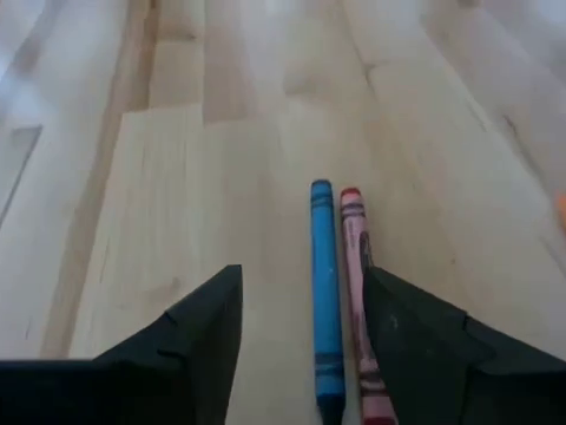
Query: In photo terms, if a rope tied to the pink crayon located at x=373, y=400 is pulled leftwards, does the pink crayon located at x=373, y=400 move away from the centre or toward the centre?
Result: Toward the centre.
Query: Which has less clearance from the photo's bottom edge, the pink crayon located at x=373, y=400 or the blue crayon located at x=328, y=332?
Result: The pink crayon.
